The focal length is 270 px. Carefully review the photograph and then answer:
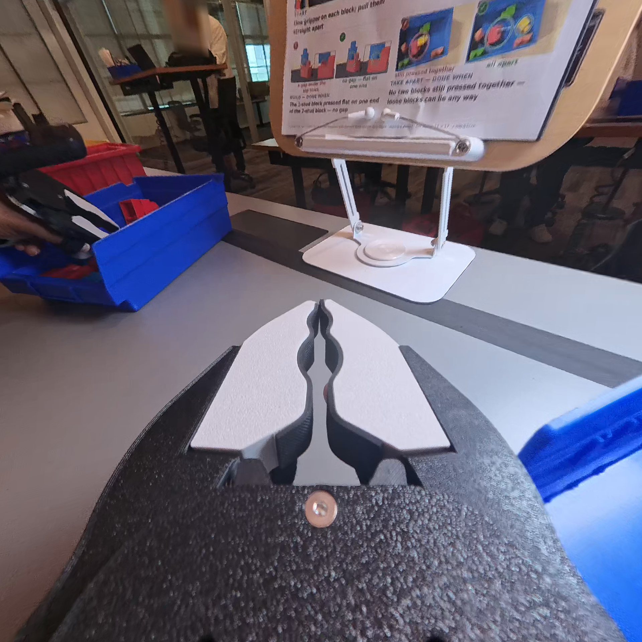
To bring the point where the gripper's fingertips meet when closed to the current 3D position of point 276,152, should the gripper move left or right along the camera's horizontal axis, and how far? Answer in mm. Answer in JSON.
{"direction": "left", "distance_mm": 331}

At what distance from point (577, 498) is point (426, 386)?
18.3 centimetres

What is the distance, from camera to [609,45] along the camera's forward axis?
17.9 centimetres

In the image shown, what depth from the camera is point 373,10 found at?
0.252 meters

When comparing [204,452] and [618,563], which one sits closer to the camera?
[204,452]

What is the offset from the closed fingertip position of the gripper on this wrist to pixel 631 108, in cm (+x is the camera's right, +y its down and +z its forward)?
(115.5, -78.3, 85.9)

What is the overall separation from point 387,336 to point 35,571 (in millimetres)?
261

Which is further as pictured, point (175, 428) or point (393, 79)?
point (393, 79)

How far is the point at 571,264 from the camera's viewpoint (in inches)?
57.52

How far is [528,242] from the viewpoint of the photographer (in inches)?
70.52

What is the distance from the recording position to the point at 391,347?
0.313 ft

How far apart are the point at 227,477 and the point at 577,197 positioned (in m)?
3.072

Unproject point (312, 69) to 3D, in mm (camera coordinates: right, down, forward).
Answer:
(-10, -284, 304)

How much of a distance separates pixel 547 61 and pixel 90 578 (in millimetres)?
343

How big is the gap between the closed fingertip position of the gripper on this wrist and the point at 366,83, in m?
0.272

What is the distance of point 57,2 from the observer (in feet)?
12.087

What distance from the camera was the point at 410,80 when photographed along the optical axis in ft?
0.823

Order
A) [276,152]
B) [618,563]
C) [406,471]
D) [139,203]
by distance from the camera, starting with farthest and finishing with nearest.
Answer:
[276,152] > [139,203] > [618,563] > [406,471]

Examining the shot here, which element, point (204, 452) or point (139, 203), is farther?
point (139, 203)

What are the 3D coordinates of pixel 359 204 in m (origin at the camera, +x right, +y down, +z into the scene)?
(0.307, -0.915, 2.121)

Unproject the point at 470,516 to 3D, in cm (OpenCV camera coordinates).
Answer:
(2.7, 3.5, 4.9)

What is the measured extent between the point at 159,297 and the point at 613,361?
1.719 feet

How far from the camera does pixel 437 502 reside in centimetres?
5.1

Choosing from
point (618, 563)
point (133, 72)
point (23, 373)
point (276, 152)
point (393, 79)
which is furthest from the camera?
point (133, 72)

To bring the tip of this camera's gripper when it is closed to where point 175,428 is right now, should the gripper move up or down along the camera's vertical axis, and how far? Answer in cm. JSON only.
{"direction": "down", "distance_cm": 3.6}

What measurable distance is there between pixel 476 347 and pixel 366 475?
243 mm

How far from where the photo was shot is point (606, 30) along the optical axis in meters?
0.177
